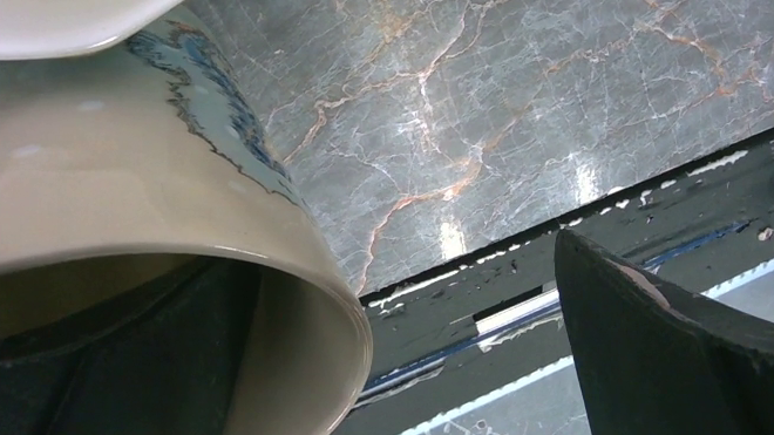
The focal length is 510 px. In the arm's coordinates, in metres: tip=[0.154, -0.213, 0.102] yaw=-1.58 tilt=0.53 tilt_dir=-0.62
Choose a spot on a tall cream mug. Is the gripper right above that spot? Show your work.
Tall cream mug: at (102, 189)
Where the gripper would land: (340, 133)
Offset right in the image ≈ -0.062 m
Offset up in the image ≈ 0.046 m, ignoring height (the point only appears below the landing spot because of the viewpoint)
Image right, in the arm's axes = (cos(yaw), sin(yaw)) = (cos(-1.58), sin(-1.58)) = (-0.009, -1.000)
Image up, in the arm's axes = (-sin(yaw), cos(yaw)) = (1.000, -0.009)
Move = offset right × image right + offset up × image up = -0.062 × (-0.009, -1.000) + 0.046 × (1.000, -0.009) = (0.047, 0.062) m
Goal = tip + move = (0.154, -0.213) + (0.047, 0.062) = (0.201, -0.151) m
Distance to move = √(0.047² + 0.062²) = 0.078 m
Lined up (within 0.02 m)? 0.078 ≥ 0.02, so no
